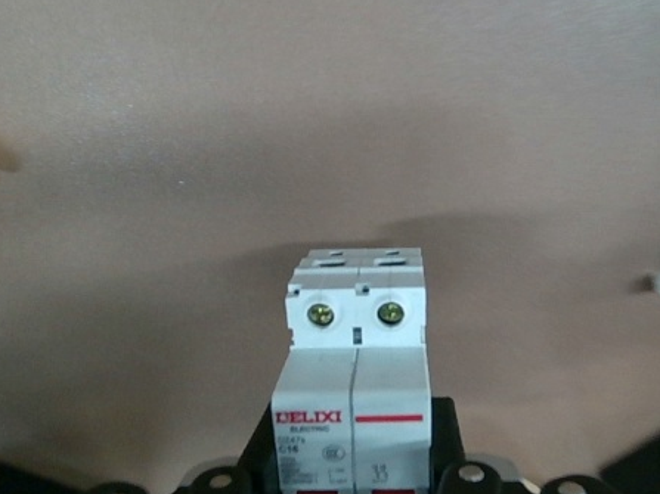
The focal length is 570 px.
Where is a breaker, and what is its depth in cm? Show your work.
Position in the image: (353, 388)
Edges: (272, 410), (430, 407)
Apparent size = sqrt((430 - 272)^2 + (410 - 407)^2) = 158 px
Real size ≈ 3.6 cm
Distance = focal length * real size / apparent size = 570 * 3.6 / 158 = 13.0 cm
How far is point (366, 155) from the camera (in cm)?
20.2
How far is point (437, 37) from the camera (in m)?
0.192
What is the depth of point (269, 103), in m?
0.199
